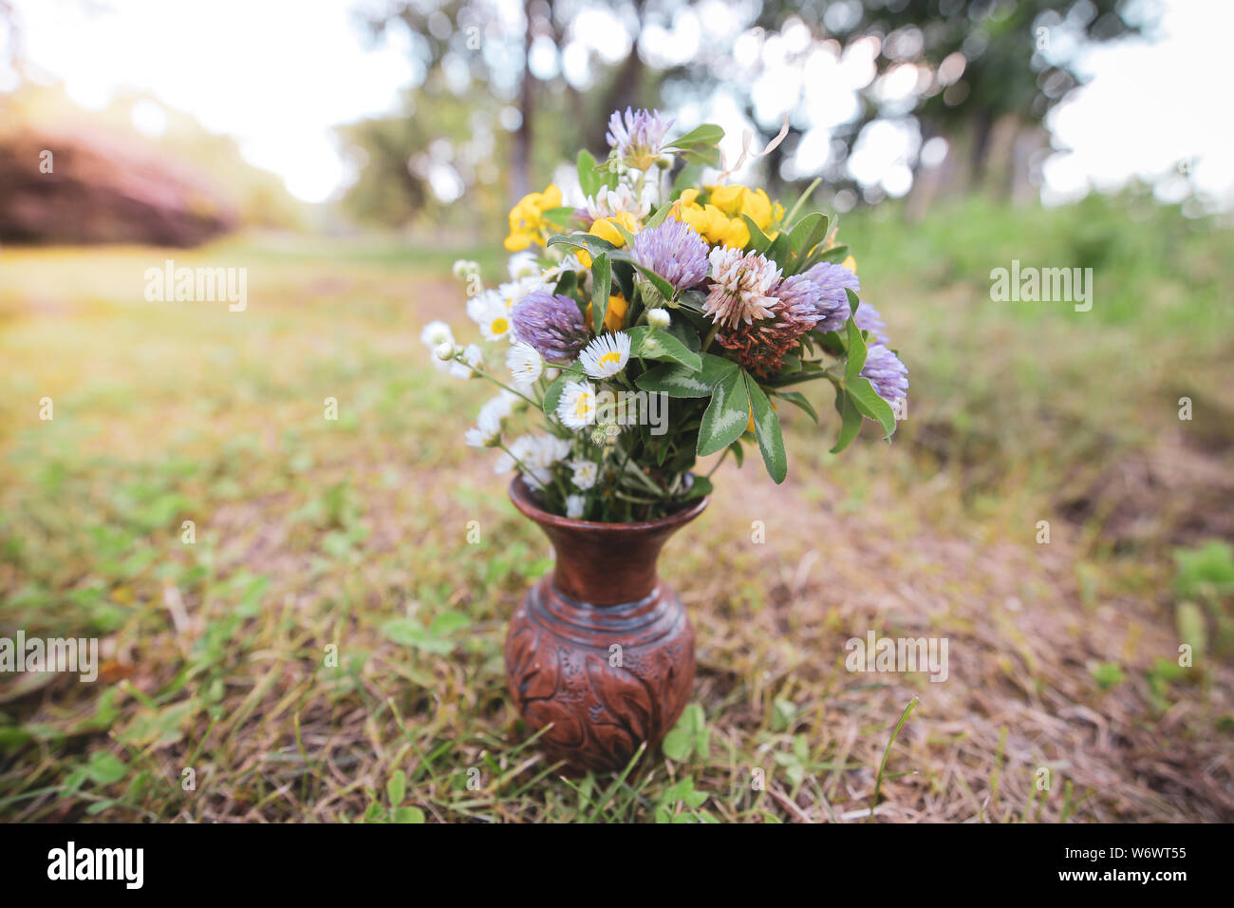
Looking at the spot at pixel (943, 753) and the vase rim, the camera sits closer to the vase rim.
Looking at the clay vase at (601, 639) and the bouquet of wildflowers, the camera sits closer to the bouquet of wildflowers.
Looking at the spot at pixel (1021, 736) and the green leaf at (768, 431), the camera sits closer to the green leaf at (768, 431).
